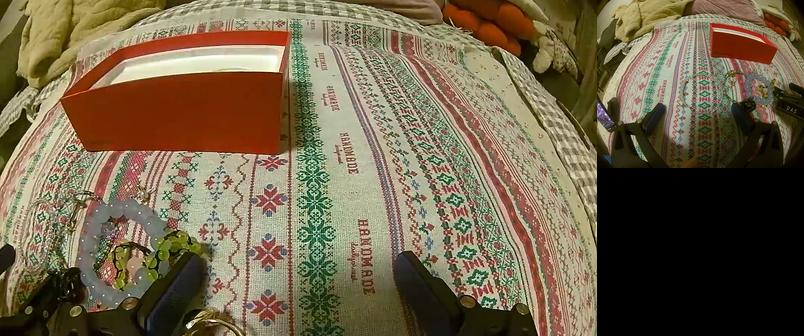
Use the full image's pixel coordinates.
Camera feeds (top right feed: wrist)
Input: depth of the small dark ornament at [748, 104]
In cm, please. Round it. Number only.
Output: 9
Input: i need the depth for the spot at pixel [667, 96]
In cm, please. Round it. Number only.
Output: 11
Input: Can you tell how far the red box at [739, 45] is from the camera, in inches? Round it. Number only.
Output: 5
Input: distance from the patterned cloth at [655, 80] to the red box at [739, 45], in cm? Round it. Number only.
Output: 18
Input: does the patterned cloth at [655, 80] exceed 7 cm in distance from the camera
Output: yes
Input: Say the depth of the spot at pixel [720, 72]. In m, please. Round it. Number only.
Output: 0.13
